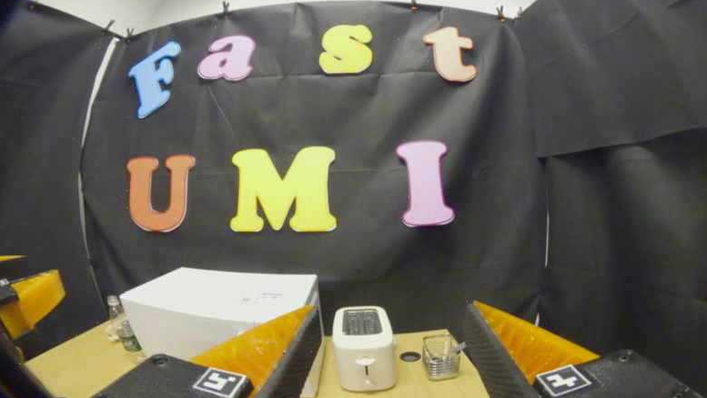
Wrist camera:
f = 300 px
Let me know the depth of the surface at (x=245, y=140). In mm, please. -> ~938 mm.
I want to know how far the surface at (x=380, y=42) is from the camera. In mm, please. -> ~932 mm.
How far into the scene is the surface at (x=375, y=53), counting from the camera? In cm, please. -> ~93.1 cm.
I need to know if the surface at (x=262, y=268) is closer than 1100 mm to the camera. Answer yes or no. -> Yes.
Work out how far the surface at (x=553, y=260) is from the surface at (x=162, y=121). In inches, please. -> ~59.4 in.
